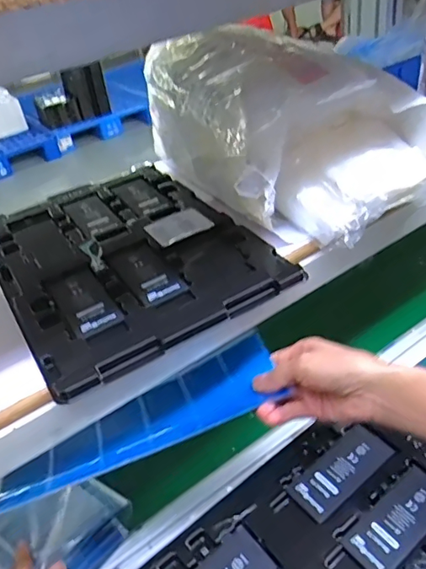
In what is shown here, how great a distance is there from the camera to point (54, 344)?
424 millimetres

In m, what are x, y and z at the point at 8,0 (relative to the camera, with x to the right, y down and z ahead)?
(-0.092, -0.128, 0.234)

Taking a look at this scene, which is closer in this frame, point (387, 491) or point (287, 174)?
point (387, 491)

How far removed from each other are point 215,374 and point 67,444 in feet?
0.48

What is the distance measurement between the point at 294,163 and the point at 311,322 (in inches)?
23.69

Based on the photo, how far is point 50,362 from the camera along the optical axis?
41.4cm

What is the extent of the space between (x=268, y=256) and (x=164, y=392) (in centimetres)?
16.5

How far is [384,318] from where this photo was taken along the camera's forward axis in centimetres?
93.9

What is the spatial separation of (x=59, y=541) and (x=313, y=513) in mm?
240

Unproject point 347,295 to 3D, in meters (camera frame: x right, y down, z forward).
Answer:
(0.256, 0.021, 0.975)

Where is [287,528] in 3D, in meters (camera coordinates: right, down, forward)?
(0.062, 0.200, 0.429)

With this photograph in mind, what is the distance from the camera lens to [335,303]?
1.00 metres

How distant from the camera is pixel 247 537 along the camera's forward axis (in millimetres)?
427

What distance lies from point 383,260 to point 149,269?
0.53 meters

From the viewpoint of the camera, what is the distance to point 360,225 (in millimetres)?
474

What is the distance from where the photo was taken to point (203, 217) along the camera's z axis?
0.55 m

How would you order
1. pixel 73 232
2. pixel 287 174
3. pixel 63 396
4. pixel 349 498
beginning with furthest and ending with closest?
pixel 73 232
pixel 287 174
pixel 349 498
pixel 63 396

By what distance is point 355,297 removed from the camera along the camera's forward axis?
0.96m

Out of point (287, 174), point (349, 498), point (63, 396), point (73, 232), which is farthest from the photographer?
point (73, 232)

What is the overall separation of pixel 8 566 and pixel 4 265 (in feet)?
0.93

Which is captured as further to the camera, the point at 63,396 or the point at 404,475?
the point at 404,475

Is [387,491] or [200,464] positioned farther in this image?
[200,464]

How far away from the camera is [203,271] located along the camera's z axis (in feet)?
1.56
